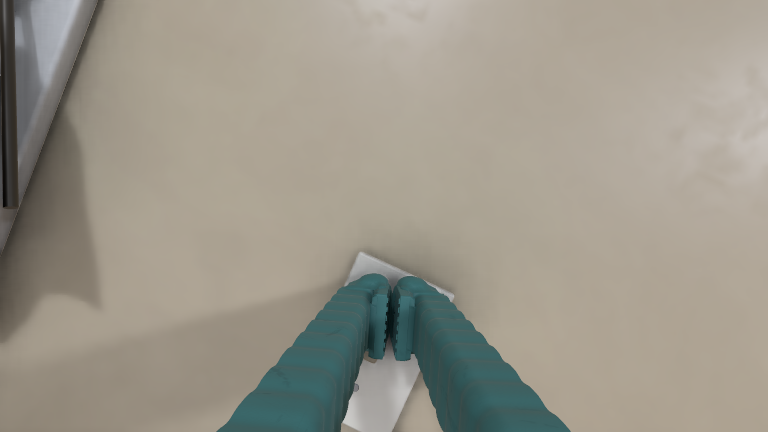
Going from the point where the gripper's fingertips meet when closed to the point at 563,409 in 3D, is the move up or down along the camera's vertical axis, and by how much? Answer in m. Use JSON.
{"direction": "down", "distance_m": 0.068}

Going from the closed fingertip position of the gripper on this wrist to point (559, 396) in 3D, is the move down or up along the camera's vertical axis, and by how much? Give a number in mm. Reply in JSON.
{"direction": "down", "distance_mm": 59}

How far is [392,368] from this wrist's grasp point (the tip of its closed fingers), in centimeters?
4.6

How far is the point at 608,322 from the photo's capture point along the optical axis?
306mm

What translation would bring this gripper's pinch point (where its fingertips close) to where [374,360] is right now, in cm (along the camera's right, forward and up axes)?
(-1.1, -0.1, -3.0)

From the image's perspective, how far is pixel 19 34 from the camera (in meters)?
0.325

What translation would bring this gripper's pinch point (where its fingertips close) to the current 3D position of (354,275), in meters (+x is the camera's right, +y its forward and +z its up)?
(-0.025, 0.020, 0.022)

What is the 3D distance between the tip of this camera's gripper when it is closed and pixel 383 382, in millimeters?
56

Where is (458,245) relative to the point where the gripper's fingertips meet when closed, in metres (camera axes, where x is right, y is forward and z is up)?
(0.047, 0.019, 0.043)

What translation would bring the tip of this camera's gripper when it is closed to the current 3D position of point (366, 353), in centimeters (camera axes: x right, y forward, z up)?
(-1.6, -0.1, -2.5)

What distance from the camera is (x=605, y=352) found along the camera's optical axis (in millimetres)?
307

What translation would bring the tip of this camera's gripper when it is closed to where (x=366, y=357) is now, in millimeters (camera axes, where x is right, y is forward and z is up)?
(-16, -1, -28)

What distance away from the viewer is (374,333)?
0.863ft

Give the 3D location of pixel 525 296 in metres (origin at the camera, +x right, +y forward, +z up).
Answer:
(0.096, 0.311, -0.055)

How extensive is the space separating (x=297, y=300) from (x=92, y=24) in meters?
0.253

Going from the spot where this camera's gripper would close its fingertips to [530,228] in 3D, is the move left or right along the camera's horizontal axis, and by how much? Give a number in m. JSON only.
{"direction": "right", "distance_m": 0.094}

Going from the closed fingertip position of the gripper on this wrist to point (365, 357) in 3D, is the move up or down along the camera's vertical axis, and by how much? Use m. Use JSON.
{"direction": "down", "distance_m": 0.028}

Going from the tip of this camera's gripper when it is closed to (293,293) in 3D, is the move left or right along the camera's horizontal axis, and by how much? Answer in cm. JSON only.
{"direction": "left", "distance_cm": 6.9}
